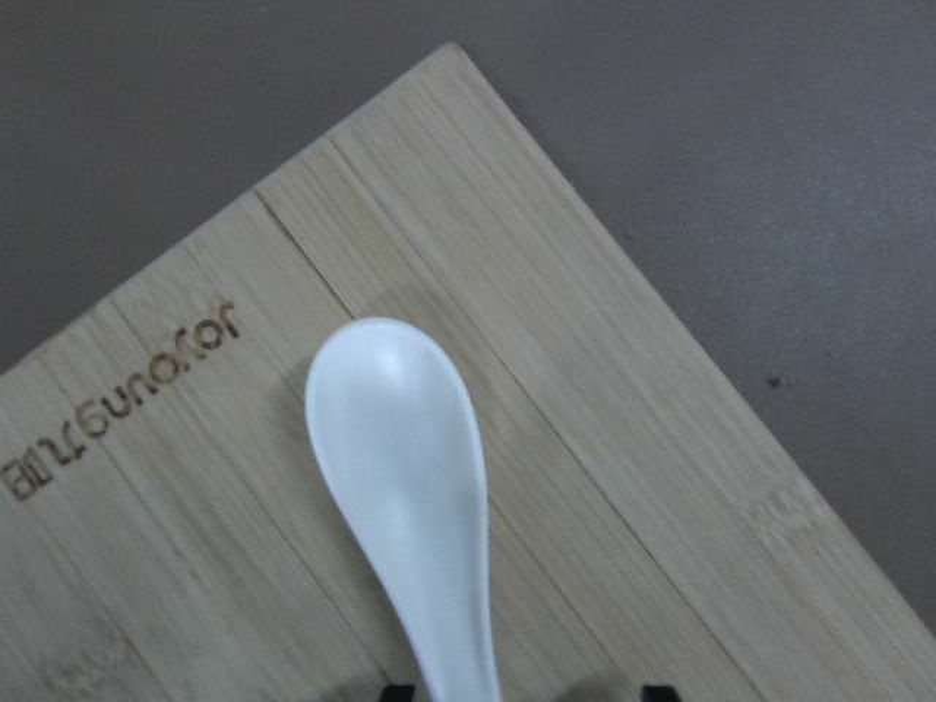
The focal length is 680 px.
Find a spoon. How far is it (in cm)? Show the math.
Pixel: (397, 439)
Endpoints: (352, 532), (487, 494)
Size in pixels = √((487 − 352)² + (532 − 494)²) = 140 px
True size ≈ 3.1 cm
Distance from the camera = focal length × true size / size in pixels = 680 × 3.1 / 140 = 15.1 cm
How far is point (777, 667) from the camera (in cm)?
16.0
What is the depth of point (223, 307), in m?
0.168
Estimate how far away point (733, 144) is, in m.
0.184
